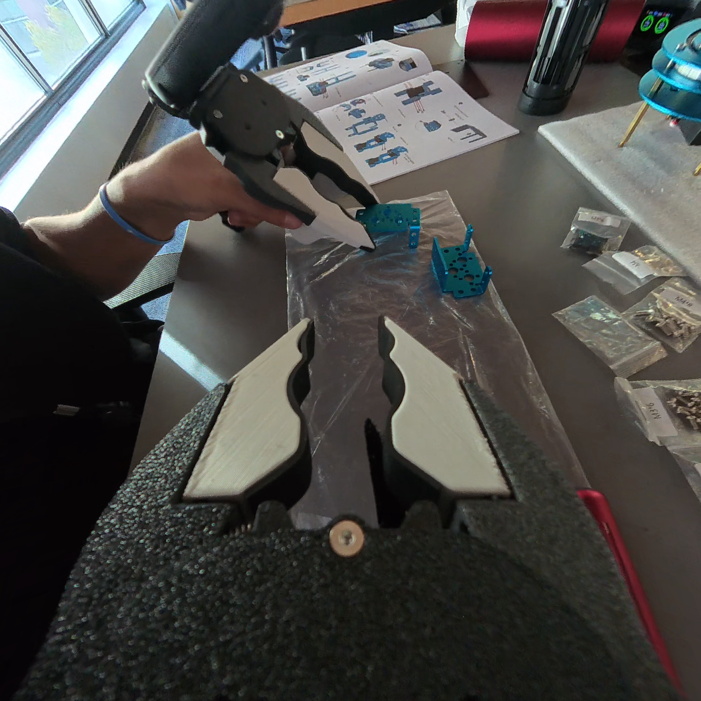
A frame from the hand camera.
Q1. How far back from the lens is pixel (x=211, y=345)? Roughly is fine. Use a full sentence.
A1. The distance between the lens and pixel (x=211, y=345) is 25 cm.

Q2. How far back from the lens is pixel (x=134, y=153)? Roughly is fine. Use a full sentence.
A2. The distance between the lens and pixel (x=134, y=153) is 222 cm.

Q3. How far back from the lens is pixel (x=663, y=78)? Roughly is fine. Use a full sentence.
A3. The distance between the lens and pixel (x=663, y=78) is 24 cm.

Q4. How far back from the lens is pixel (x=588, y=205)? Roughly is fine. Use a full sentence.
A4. The distance between the lens and pixel (x=588, y=205) is 27 cm.

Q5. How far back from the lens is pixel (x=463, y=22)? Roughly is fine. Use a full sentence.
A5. The distance between the lens and pixel (x=463, y=22) is 45 cm.

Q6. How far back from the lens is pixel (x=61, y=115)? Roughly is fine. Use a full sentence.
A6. The distance between the lens and pixel (x=61, y=115) is 187 cm.

